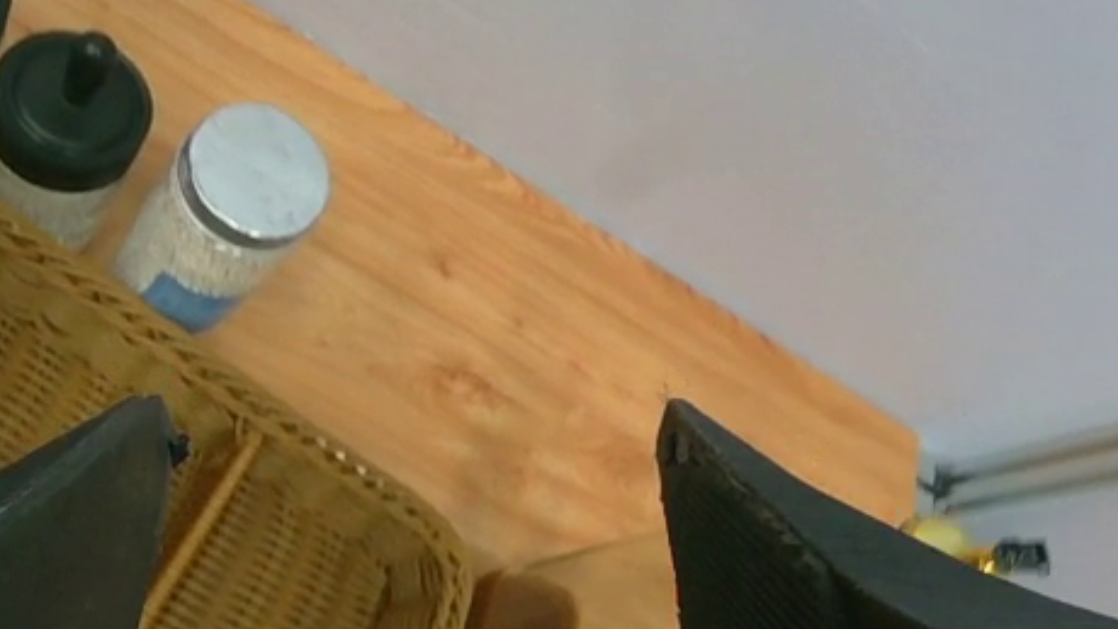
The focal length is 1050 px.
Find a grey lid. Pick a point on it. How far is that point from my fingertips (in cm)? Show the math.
Where the fingertips would meet: at (403, 424), depth ≈ 14.9 cm
Grey lid: at (258, 173), depth ≈ 39.1 cm
Ahead = object depth − fingertip depth = 39.1 − 14.9 = 24.2 cm
Right of the fingertips ≈ -6.4 cm
Down from the fingertips ≈ -6.2 cm
Straight-line distance = √(ahead² + right² + down²) = √(24.2² + (-6.4)² + (-6.2)²) = 25.8 cm
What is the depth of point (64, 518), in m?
0.110
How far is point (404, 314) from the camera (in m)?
0.582
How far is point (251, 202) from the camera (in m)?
0.385
